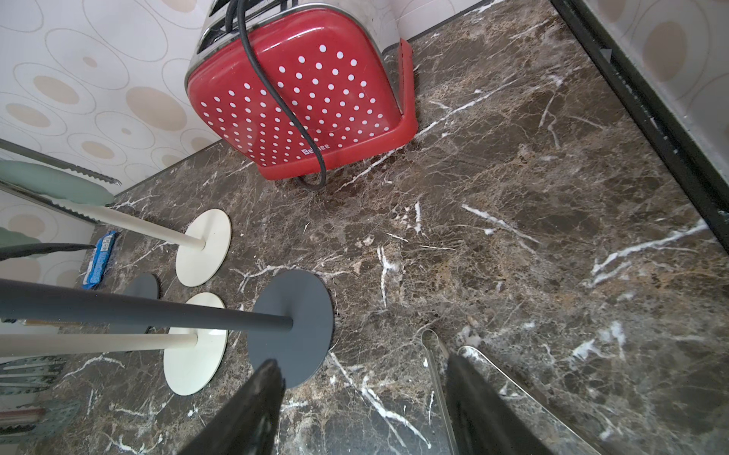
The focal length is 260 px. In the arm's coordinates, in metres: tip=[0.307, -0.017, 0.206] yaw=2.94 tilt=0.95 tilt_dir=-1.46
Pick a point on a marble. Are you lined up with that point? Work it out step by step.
Marble: pixel (522, 234)
Going straight down, the gripper lands at: (442, 358)
Error right in the picture ≈ 0.096 m
Error up in the picture ≈ 0.110 m
Picture right, in the arm's axes = (cos(yaw), sin(yaw)) = (cos(2.94), sin(2.94)) = (-0.980, 0.200)
Picture up, in the arm's axes = (-sin(yaw), cos(yaw)) = (-0.200, -0.980)
Move = error right × picture right + error up × picture up = 0.096 × (-0.980, 0.200) + 0.110 × (-0.200, -0.980) = (-0.116, -0.089) m
New position = tip + move = (0.307, -0.017) + (-0.116, -0.089) = (0.191, -0.106) m
Length of the move = √((-0.116)² + (-0.089)²) = 0.146 m
Lined up (within 0.02 m)? 0.146 ≥ 0.02, so no
